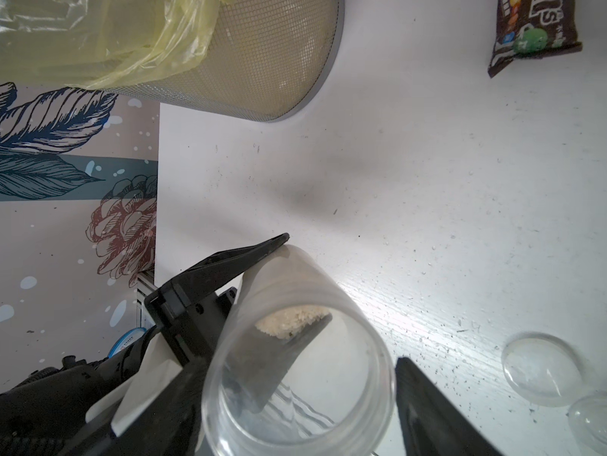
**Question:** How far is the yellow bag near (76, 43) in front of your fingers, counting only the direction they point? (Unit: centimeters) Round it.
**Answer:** 10 cm

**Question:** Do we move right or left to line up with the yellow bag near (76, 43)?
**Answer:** left

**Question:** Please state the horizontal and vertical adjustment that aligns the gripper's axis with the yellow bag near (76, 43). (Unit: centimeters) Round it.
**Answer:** left by 12 cm, then up by 11 cm

